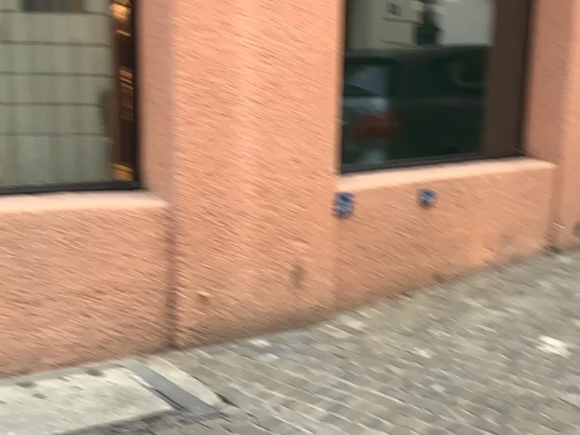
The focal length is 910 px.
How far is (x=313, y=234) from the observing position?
4.24m

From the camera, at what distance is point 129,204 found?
376 centimetres

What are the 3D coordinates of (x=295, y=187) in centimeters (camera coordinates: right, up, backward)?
(3, 13, -413)

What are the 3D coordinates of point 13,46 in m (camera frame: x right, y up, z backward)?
(-1.15, 0.71, -3.85)

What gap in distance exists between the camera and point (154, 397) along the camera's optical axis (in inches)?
132

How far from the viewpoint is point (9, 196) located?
3.85 meters

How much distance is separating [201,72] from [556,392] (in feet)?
6.54

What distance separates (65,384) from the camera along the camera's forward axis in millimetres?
3460

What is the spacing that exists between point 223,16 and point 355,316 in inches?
64.6

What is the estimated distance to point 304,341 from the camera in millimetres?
4111

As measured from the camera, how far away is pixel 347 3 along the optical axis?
15.6ft

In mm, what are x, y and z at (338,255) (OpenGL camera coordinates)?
(237, -187, -4405)

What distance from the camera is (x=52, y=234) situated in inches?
140

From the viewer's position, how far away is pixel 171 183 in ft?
12.8
